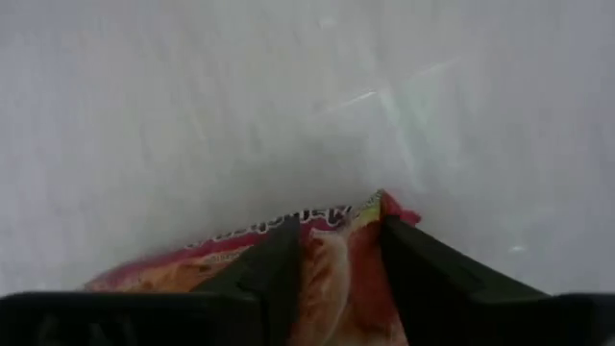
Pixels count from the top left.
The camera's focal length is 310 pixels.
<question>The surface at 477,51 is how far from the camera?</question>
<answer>The depth is 12.4 cm.</answer>
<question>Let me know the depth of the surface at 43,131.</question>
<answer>I'd say 13.6 cm.</answer>
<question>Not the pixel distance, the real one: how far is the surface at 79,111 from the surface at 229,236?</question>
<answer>8.9 cm or so.</answer>
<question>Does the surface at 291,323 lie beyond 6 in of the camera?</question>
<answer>No</answer>
